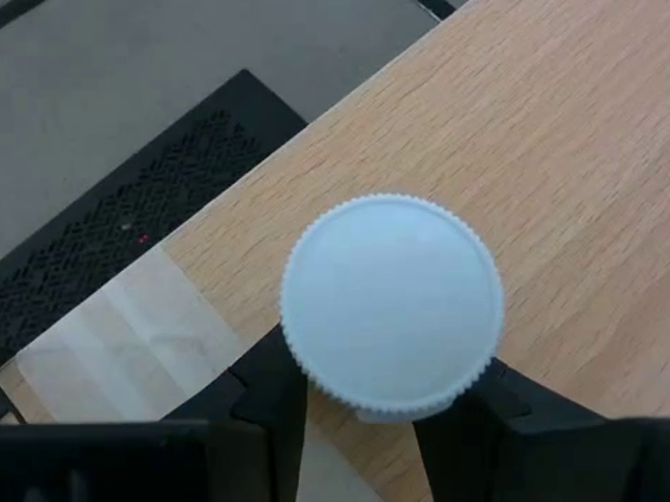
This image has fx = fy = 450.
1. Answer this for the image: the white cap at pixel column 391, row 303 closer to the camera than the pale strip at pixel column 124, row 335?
yes
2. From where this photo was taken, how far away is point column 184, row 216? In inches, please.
22.1
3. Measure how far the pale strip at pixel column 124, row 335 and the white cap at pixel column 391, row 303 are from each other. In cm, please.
7.5
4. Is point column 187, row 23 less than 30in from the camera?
no
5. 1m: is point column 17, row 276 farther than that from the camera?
no
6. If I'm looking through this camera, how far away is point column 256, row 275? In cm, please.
11.1
